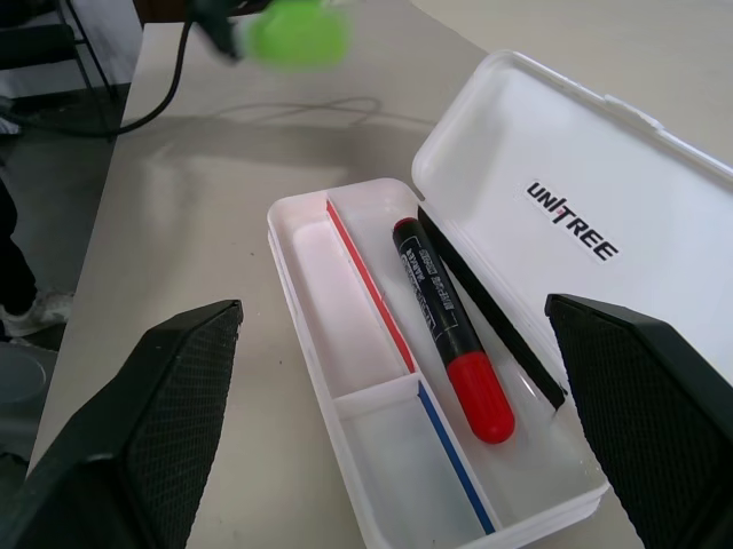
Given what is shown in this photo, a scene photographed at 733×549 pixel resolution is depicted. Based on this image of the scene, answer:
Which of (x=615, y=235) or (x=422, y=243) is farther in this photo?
(x=422, y=243)

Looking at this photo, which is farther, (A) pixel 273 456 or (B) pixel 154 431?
(A) pixel 273 456

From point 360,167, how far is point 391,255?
0.099 meters

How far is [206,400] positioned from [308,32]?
0.186 m

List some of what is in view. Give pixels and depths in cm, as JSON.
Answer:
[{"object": "red marker", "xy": [450, 327], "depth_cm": 19.1}]

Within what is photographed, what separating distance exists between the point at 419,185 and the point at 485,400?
135 millimetres

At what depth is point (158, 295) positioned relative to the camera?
236 mm

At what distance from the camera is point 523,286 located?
0.203 meters

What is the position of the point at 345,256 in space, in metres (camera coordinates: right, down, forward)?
(-0.009, -0.010, 0.253)

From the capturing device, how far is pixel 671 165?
6.49 inches

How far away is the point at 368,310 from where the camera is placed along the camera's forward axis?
8.92 inches

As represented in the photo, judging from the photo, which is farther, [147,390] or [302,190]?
[302,190]

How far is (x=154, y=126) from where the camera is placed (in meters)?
0.372

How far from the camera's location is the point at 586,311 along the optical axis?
87mm

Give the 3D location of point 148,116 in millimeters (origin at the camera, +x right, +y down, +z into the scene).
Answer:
(-180, -133, 378)

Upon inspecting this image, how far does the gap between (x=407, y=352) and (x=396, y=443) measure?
3.7cm

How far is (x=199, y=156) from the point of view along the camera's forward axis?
337 mm

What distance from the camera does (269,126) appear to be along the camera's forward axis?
0.367m
